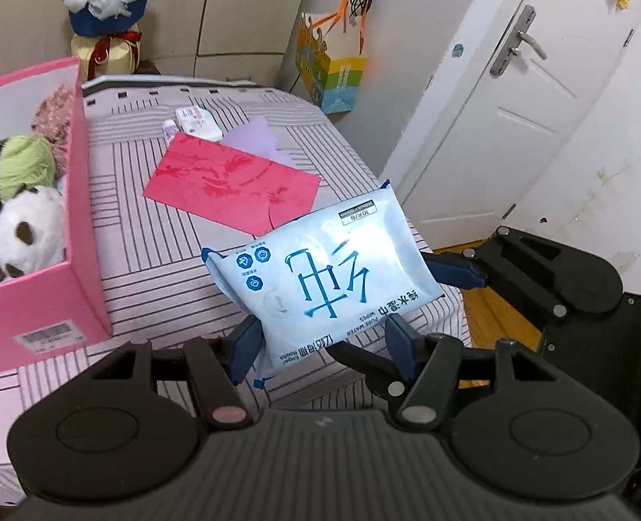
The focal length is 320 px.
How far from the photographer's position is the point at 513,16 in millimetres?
493

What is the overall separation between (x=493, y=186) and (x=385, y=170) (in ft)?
1.984

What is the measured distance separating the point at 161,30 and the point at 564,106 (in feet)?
4.694

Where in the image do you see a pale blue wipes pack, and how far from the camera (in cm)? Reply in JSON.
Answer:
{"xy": [325, 277], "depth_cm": 16.7}

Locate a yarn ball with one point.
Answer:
(26, 165)

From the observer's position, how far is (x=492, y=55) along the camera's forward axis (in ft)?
1.920

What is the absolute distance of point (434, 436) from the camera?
54 millimetres

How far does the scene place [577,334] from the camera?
4.41 inches

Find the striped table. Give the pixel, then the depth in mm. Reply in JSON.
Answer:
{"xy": [154, 256], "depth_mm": 270}

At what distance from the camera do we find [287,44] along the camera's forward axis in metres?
1.018

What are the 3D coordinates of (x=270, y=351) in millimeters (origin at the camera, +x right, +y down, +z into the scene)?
(-24, 45, 154)

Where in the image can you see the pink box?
[37,316]

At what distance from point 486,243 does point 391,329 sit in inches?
3.21

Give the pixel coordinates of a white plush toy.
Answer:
[28, 232]

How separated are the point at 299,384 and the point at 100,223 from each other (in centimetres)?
24.2

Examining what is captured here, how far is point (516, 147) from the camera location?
96.0cm

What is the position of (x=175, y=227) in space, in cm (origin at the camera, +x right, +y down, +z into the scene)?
(-14.3, -3.1, 29.6)

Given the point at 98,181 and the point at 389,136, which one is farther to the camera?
the point at 389,136

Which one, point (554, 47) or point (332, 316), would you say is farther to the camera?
point (554, 47)

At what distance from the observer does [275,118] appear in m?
0.468

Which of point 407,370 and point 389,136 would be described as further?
point 389,136

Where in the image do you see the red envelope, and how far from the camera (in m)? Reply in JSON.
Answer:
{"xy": [232, 182], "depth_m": 0.330}

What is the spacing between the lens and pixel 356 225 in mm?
177
